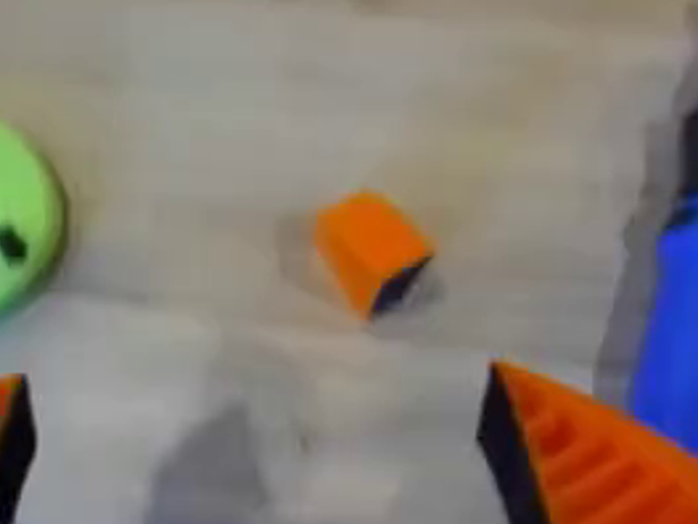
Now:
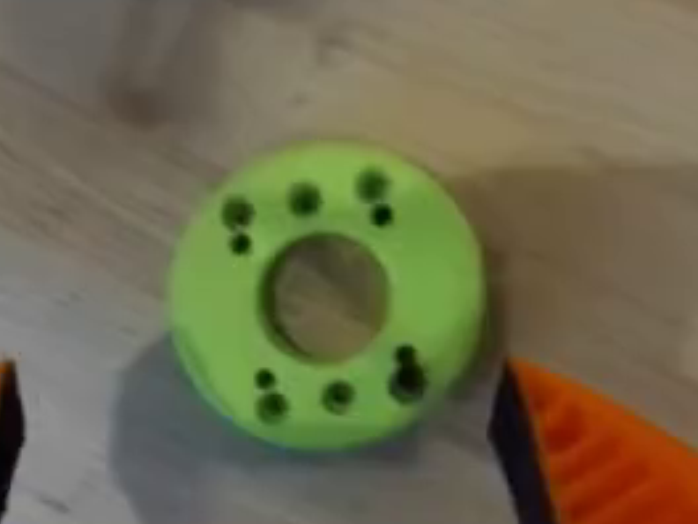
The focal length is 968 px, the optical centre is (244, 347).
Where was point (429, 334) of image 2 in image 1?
[20, 216]
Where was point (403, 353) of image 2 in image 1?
[2, 230]
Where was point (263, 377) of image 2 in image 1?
out of view
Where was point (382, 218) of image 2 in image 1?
out of view
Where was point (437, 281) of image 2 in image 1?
[10, 179]
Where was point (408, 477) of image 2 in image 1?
[45, 334]
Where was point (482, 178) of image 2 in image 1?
[34, 118]
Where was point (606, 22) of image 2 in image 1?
[82, 3]
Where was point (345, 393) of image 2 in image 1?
out of view
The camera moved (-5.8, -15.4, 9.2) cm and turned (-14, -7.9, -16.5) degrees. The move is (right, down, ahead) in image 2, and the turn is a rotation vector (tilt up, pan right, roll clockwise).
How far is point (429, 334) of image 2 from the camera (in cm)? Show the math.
Match in image 1: (20, 216)
Lens distortion: small
Without the rotation = (20, 216) rotated by (14, 7.9, 16.5) degrees = (229, -74)
Shift in y = -74 − 334 = -408 px
Pixels from centre = -74 − 347 = -421 px
Depth = (focal length × move down − pixels from centre × move ahead) ÷ shift = (968 × (-15.4) − (-421) × 9.2) ÷ (-408) = (-14907.2 − (-3873.2)) ÷ (-408) = -11034 ÷ (-408) = 27.0 cm
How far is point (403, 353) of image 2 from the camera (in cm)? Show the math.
Match in image 1: (2, 230)
Lens distortion: small
Without the rotation = (2, 230) rotated by (14, 7.9, 16.5) degrees = (207, -63)
Shift in y = -63 − 353 = -416 px
Pixels from centre = -63 − 347 = -410 px
Depth = (focal length × move down − pixels from centre × move ahead) ÷ shift = (968 × (-15.4) − (-410) × 9.2) ÷ (-416) = (-14907.2 − (-3772)) ÷ (-416) = -11135.2 ÷ (-416) = 26.8 cm
